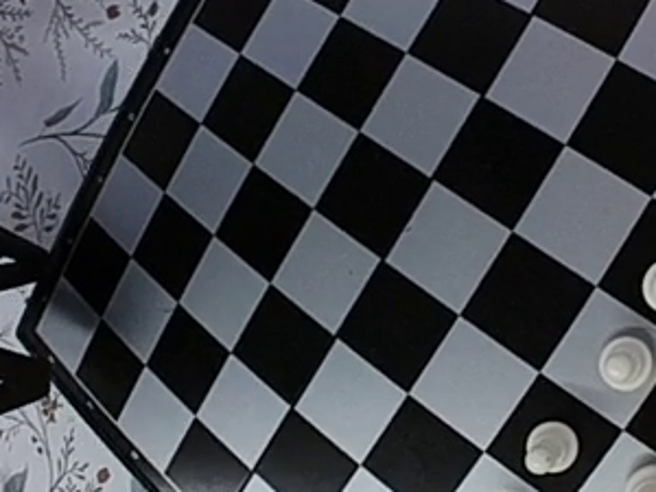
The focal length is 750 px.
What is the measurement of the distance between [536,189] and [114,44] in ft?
0.714

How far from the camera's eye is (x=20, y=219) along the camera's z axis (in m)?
0.366

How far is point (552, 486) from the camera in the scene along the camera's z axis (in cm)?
21.6

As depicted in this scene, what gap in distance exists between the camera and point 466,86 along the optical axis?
0.237m

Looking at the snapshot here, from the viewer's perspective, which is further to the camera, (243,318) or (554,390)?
(243,318)

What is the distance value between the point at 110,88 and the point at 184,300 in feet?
0.383

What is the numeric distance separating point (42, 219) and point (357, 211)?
18.4 centimetres

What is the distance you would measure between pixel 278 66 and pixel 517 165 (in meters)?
0.100

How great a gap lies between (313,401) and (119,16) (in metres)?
0.207

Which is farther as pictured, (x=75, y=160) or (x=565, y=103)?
(x=75, y=160)

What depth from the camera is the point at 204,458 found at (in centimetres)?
28.1

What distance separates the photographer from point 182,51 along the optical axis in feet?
0.979

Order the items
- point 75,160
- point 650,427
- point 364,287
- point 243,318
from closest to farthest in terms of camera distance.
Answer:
point 650,427, point 364,287, point 243,318, point 75,160

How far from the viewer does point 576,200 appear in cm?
21.8

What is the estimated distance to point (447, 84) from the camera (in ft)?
0.788

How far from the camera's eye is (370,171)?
0.829ft

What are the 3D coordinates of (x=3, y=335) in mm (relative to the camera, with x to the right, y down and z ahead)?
(-171, 49, 369)

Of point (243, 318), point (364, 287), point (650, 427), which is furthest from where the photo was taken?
point (243, 318)

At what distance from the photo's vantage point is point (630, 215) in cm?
20.9

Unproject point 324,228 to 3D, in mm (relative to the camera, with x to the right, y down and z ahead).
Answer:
(-1, -6, 260)

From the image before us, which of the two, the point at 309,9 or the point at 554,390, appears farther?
the point at 309,9

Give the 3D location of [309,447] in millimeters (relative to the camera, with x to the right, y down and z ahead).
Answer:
(-7, 71, 259)
